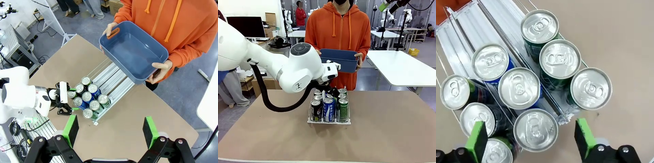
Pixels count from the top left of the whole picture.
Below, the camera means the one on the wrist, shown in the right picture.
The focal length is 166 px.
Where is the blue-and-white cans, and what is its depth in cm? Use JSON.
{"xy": [519, 88], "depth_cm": 19.8}
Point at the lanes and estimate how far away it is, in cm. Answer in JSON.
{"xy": [475, 19], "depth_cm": 38.5}
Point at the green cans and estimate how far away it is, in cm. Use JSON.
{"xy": [558, 57], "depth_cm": 20.2}
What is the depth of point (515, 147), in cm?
22.5
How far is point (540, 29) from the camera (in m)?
0.213
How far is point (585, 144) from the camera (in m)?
0.107
